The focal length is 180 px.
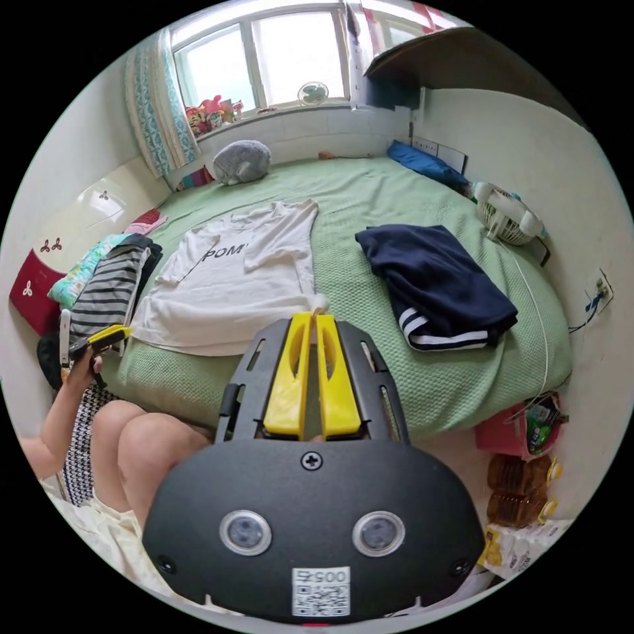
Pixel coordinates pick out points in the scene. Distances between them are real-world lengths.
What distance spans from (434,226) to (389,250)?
0.181 metres

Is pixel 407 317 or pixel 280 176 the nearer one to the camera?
pixel 407 317

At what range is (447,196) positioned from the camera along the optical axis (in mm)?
502

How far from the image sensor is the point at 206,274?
39.5 cm

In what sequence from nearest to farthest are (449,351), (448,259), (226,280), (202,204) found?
(449,351)
(448,259)
(226,280)
(202,204)

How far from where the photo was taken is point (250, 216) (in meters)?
0.497

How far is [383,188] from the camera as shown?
0.553 m

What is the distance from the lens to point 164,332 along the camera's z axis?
1.053 feet

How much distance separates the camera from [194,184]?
1075mm

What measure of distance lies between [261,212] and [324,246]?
296 mm

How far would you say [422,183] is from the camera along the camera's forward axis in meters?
0.582

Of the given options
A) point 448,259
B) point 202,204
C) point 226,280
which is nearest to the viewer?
point 448,259

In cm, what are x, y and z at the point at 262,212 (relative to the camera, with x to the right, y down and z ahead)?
(-17.8, -34.2, 50.4)

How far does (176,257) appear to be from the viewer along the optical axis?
0.455 metres

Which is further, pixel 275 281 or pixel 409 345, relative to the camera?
pixel 275 281

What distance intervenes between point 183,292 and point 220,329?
0.206 m

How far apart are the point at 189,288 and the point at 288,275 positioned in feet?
0.865

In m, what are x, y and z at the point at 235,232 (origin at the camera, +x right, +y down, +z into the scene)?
(-0.249, -0.263, 0.478)

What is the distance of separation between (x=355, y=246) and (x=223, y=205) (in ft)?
2.354

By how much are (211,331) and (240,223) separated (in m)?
0.382

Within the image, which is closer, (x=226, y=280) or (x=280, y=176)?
(x=226, y=280)

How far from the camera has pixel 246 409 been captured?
6.4cm

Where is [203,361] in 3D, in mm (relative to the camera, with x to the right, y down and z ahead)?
(-196, 67, 272)
